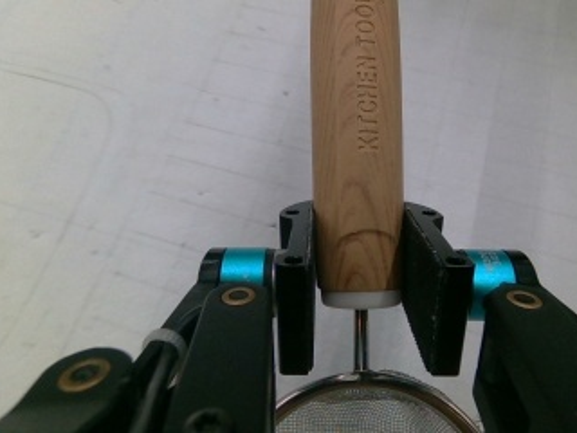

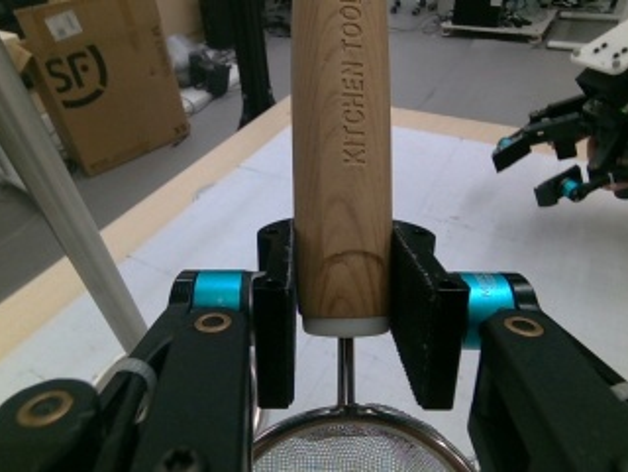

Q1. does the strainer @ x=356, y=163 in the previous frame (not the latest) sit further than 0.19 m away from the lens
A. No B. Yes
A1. A

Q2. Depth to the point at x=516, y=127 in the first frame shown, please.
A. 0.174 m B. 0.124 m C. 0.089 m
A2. A

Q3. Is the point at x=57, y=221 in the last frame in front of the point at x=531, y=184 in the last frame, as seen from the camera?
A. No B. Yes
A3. B

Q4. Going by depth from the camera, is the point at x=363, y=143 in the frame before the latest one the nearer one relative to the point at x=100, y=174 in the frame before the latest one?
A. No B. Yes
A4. B

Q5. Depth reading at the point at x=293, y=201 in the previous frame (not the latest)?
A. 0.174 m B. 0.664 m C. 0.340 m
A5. A

